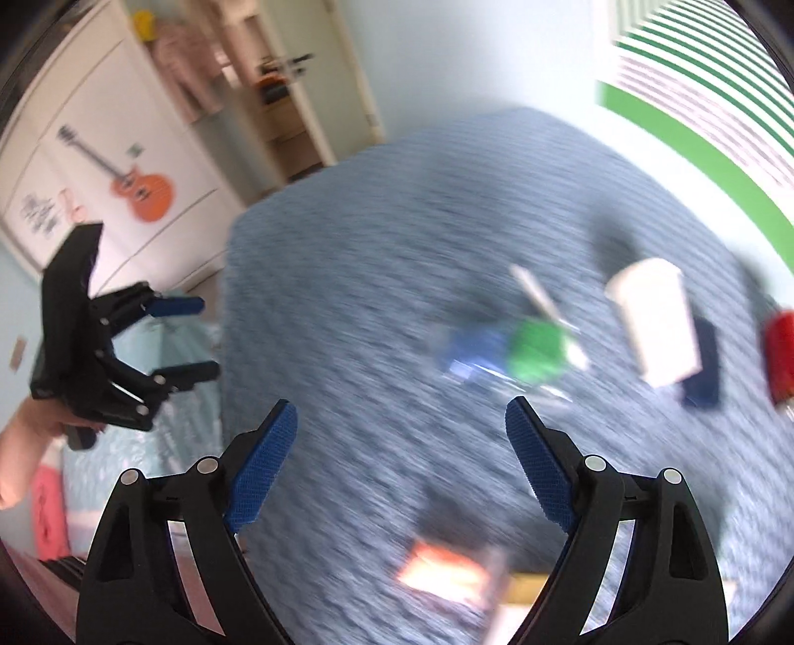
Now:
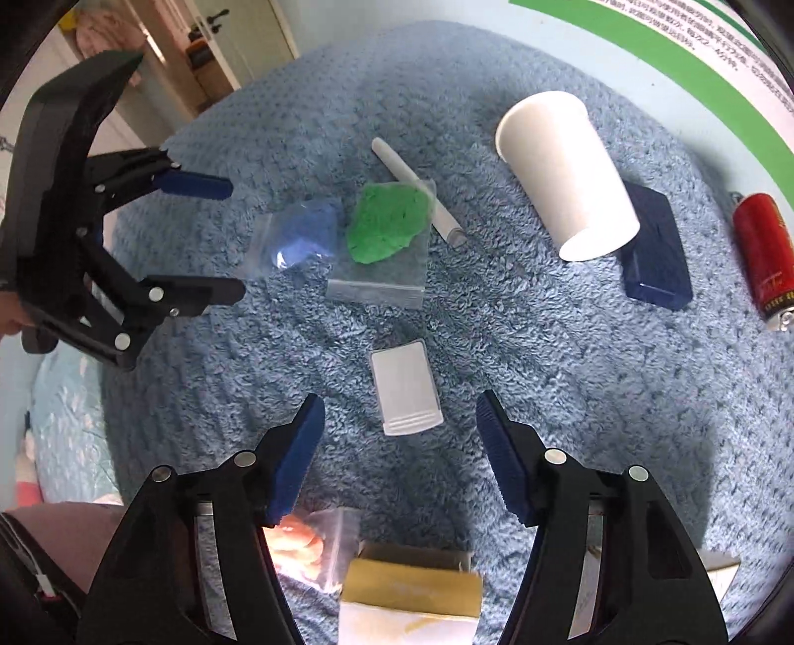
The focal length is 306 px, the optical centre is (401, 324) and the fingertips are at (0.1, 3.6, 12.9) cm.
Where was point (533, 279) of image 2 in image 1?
[625, 395]
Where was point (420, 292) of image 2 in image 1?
[558, 404]
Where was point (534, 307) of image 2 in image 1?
[624, 415]
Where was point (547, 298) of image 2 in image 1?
[632, 409]
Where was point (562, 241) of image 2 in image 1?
[646, 369]
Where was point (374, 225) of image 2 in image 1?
[532, 354]
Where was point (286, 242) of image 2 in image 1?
[465, 357]
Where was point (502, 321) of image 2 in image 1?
[605, 424]
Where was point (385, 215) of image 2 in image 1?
[540, 347]
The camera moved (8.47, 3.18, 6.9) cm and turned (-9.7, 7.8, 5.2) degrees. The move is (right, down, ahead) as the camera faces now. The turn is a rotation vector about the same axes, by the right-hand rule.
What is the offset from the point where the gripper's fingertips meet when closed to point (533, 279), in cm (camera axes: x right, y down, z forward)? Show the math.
In image 1: (625, 395)
Lens distortion: too large to triangulate
Depth ≈ 15.4 cm
Right of the camera ≈ 7.2 cm
Down from the camera ≈ -2.4 cm
Offset = (right, down, depth) - fingertips = (7.2, -2.4, 15.4) - (0.1, 3.6, 12.9) = (7.1, -6.0, 2.5) cm
Between the fingers? no
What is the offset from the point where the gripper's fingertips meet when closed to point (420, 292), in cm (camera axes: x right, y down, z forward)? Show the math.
In image 1: (558, 404)
Lens distortion: too large to triangulate
Depth ≈ 16.1 cm
Right of the camera = (x - centre x) * depth / focal length = (420 - 401) * 16.1 / 306 = 1.0 cm
Down from the camera = (y - centre y) * depth / focal length = (292 - 324) * 16.1 / 306 = -1.7 cm
Offset = (right, down, depth) - fingertips = (1.0, -1.7, 16.1) - (0.1, 3.6, 12.9) = (0.9, -5.3, 3.2) cm
Between the fingers? no
